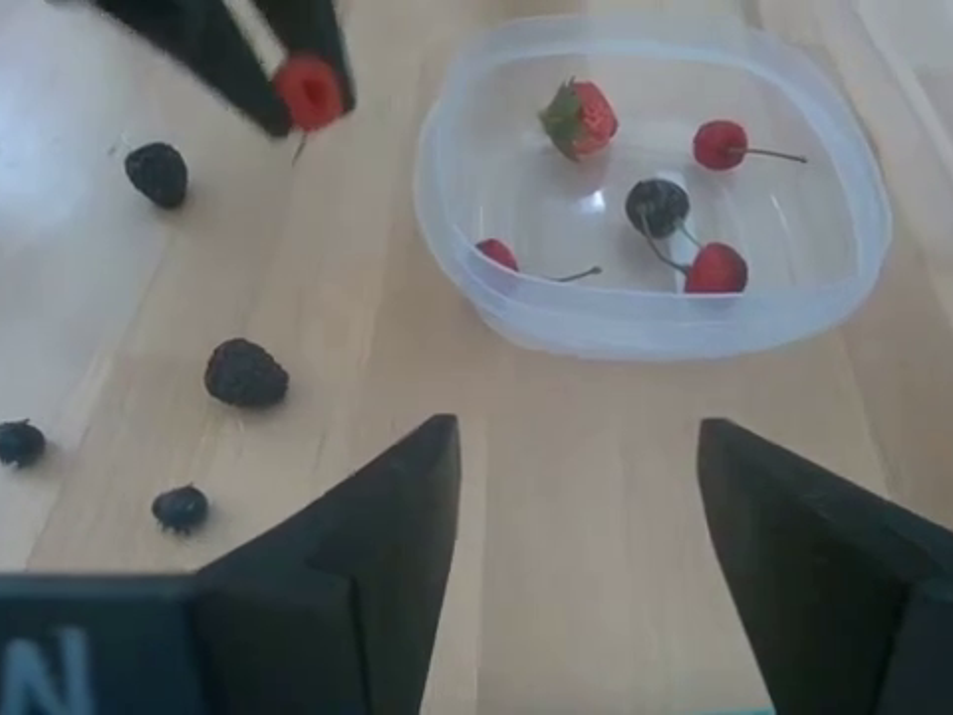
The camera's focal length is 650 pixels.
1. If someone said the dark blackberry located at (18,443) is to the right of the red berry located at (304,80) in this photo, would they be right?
no
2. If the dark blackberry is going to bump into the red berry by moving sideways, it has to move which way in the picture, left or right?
right
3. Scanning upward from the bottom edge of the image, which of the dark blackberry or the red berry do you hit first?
the dark blackberry
